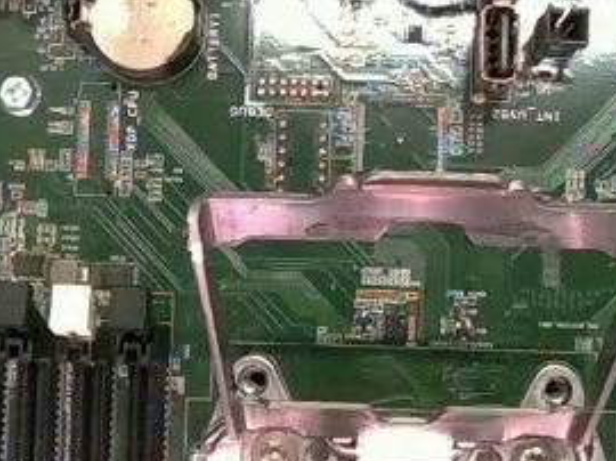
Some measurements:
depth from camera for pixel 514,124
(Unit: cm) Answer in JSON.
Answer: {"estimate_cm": 16.9}
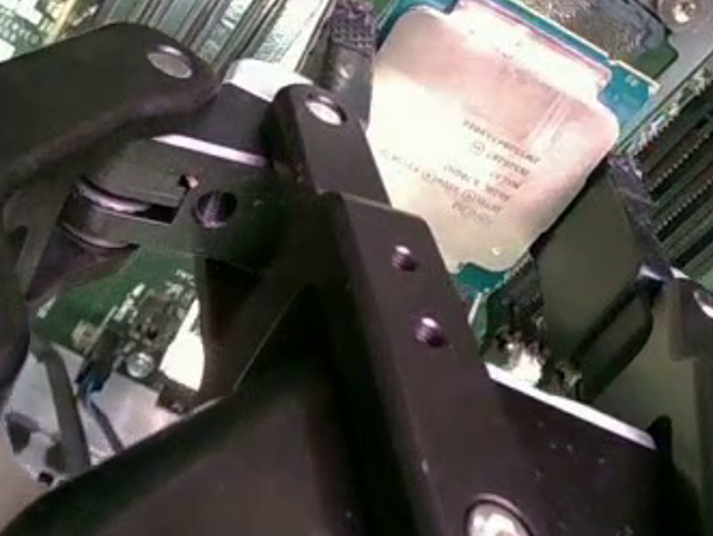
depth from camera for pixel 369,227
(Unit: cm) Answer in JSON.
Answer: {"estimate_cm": 8.7}
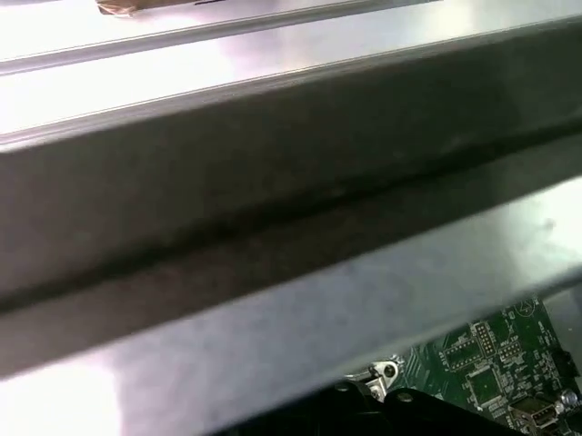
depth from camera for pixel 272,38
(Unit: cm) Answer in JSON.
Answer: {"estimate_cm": 21.5}
